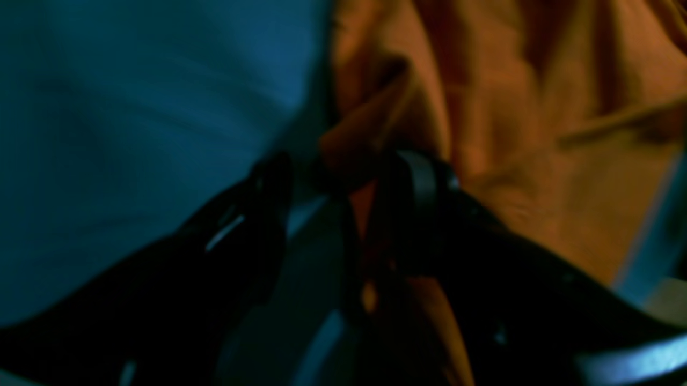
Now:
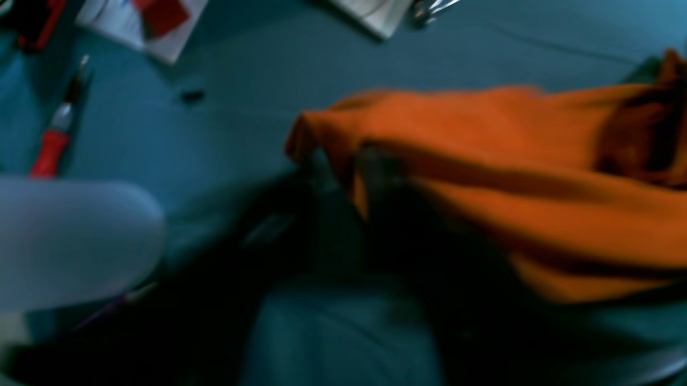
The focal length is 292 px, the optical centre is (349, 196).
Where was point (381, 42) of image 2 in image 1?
out of view
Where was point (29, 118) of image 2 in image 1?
out of view
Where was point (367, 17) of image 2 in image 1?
out of view
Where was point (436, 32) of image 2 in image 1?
out of view
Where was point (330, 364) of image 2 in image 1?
out of view
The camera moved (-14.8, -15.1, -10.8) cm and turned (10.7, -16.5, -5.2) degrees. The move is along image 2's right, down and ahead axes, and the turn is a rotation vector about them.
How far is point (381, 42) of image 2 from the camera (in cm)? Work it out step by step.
Match in image 1: out of view, so can't triangulate
Depth ~ 24.7 cm
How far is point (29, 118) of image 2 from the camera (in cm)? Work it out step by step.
Match in image 1: out of view, so can't triangulate
Depth ~ 23.1 cm
